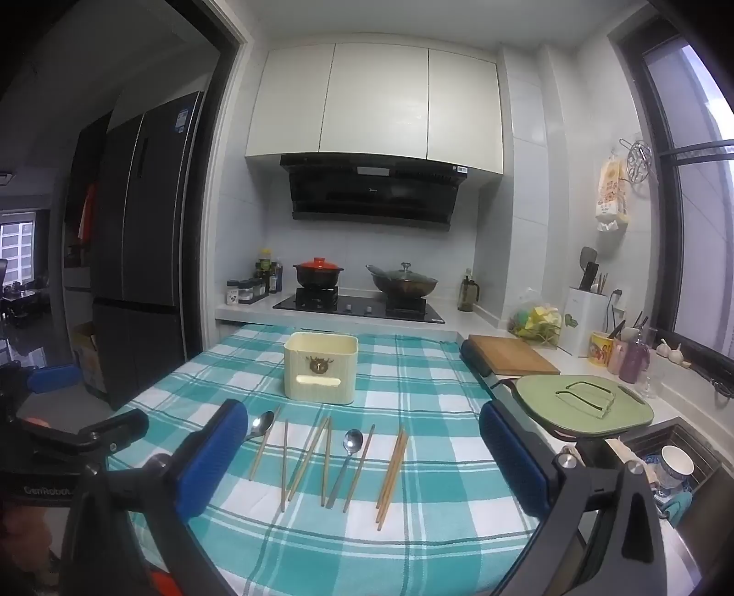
[INFO] farther from lens, the wooden cutting board @ (509, 355) or the green board @ (587, 406): wooden cutting board
[INFO] camera-nearest of the point at (380, 336) and the cream utensil box @ (319, 370): cream utensil box @ (319, 370)
[INFO] far object the teal checked tablecloth @ (427, 540) vs the point at (258, 306): point at (258, 306)
[INFO] the point at (375, 205) distance from lens (cm): 139.8
